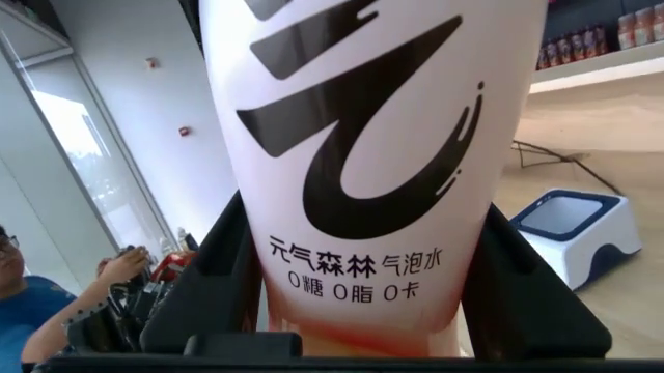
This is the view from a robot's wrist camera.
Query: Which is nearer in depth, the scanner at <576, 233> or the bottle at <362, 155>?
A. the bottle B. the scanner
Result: A
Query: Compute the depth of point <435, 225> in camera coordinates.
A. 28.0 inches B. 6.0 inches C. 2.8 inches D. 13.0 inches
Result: C
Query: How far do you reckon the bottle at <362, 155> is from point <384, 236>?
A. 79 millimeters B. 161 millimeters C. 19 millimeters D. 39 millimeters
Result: C
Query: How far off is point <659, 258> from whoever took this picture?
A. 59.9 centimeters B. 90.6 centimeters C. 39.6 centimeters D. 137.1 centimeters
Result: C
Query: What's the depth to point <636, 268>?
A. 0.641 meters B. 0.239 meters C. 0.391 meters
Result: C
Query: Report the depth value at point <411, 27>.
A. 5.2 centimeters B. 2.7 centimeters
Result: A
